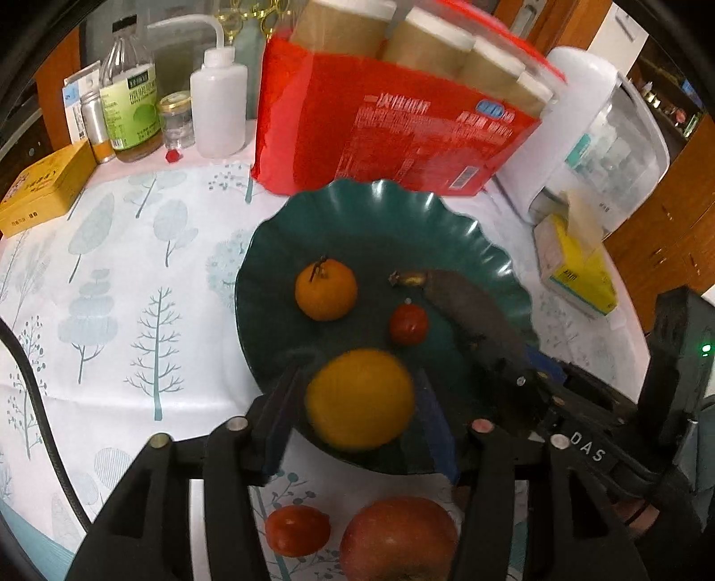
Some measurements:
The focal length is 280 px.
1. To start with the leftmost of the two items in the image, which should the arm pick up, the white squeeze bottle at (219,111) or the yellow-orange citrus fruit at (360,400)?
The white squeeze bottle.
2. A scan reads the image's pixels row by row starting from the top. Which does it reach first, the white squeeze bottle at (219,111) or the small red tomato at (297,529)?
The white squeeze bottle.
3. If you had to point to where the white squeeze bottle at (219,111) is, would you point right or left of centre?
Left.
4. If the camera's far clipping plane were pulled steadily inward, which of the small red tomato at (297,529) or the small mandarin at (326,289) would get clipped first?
The small mandarin.
